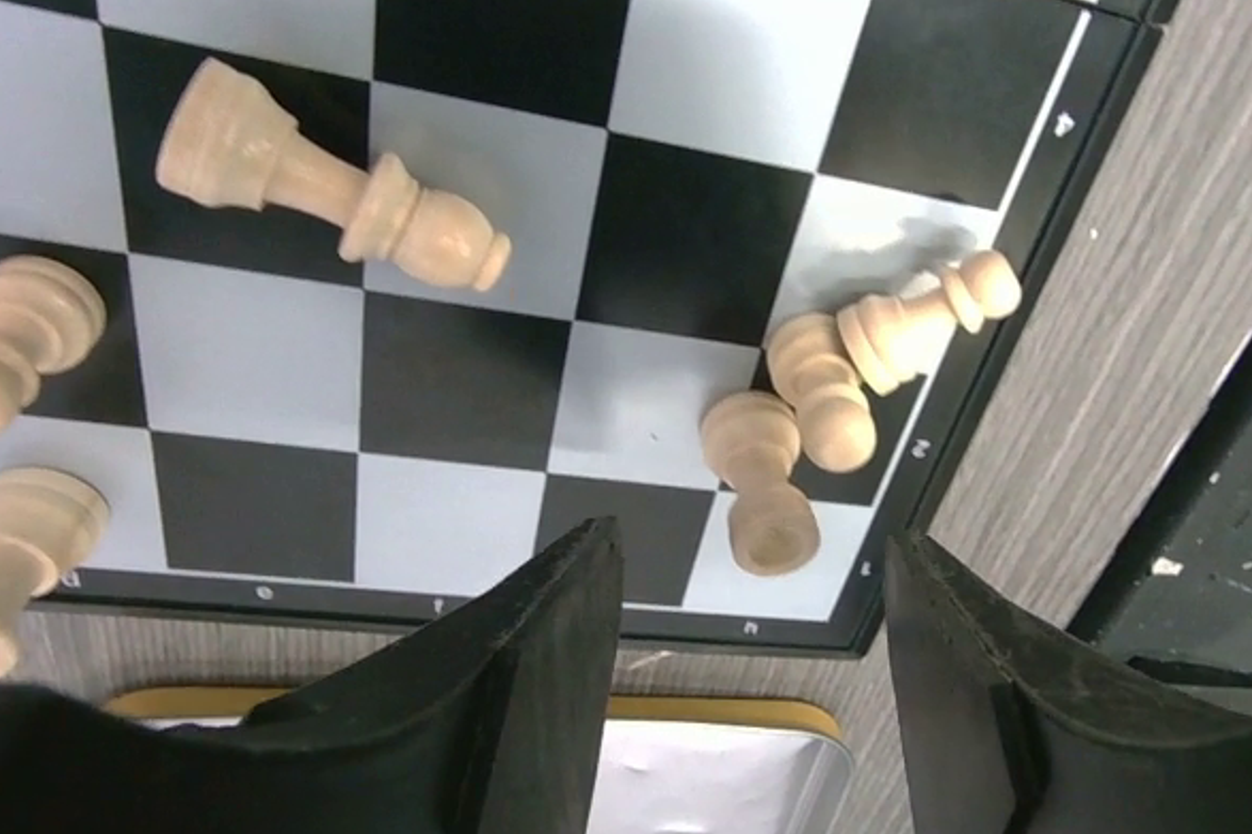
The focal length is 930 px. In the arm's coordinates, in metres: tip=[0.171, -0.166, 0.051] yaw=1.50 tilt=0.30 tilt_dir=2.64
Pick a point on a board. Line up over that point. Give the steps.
Board: at (756, 109)
Going straight down, the gripper lands at: (746, 539)
Error right in the picture ≈ 0.005 m
Error up in the picture ≈ 0.061 m
Picture right, in the arm's axes = (cos(yaw), sin(yaw)) = (cos(1.50), sin(1.50)) = (0.071, 0.997)
Picture up, in the arm's axes = (-sin(yaw), cos(yaw)) = (-0.997, 0.071)
Move = error right * picture right + error up * picture up = 0.005 * (0.071, 0.997) + 0.061 * (-0.997, 0.071) = (-0.060, 0.009) m
New position = tip + move = (0.171, -0.166) + (-0.060, 0.009) = (0.111, -0.157) m
Distance to move = sqrt((-0.060)^2 + 0.009^2) = 0.061 m
Lined up before moving (within 0.02 m)? 0.061 >= 0.02, so no
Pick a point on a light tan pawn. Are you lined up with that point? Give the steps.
Light tan pawn: at (235, 158)
Going straight down, the gripper lands at: (746, 539)
Error right in the picture ≈ -0.062 m
Error up in the picture ≈ 0.063 m
Picture right, in the arm's axes = (cos(yaw), sin(yaw)) = (cos(1.50), sin(1.50)) = (0.071, 0.997)
Picture up, in the arm's axes = (-sin(yaw), cos(yaw)) = (-0.997, 0.071)
Move = error right * picture right + error up * picture up = -0.062 * (0.071, 0.997) + 0.063 * (-0.997, 0.071) = (-0.067, -0.057) m
New position = tip + move = (0.171, -0.166) + (-0.067, -0.057) = (0.104, -0.223) m
Distance to move = sqrt((-0.067)^2 + (-0.057)^2) = 0.088 m
Lined up (within 0.02 m)? 0.088 >= 0.02, so no
